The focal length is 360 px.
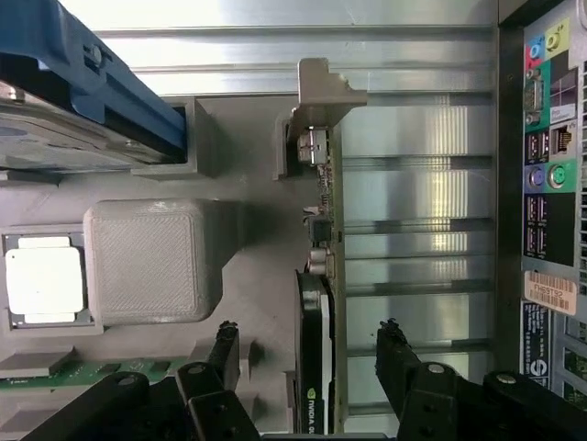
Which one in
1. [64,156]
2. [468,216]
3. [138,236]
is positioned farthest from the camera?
[468,216]

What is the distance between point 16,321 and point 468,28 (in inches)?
12.63

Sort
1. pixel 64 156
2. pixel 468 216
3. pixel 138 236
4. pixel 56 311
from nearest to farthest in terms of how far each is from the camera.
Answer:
pixel 138 236 < pixel 64 156 < pixel 56 311 < pixel 468 216

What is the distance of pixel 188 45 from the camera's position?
0.22 meters

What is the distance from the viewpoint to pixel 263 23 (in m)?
0.22

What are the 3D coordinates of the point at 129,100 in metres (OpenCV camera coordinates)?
(-0.053, -0.041, 0.117)

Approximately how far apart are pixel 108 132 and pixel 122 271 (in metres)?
0.06

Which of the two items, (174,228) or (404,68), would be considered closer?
(174,228)

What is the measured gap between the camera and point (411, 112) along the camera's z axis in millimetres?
224

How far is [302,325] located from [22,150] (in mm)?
128

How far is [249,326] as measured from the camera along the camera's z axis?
22.5 centimetres

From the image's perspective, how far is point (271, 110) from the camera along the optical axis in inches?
8.59

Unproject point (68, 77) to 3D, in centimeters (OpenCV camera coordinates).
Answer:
(-5.1, -3.3, 8.1)

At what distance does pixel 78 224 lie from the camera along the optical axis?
20.8 centimetres

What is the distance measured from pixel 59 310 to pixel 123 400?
0.15 metres

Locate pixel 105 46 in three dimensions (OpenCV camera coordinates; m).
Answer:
(-0.054, -0.051, 0.102)

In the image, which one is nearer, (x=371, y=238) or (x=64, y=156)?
(x=64, y=156)

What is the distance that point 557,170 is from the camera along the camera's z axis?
7.31 inches

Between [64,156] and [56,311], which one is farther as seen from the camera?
[56,311]

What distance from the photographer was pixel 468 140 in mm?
226

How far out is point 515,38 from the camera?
0.674 ft

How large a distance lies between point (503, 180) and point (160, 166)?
19.2cm

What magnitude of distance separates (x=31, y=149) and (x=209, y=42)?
0.420 feet
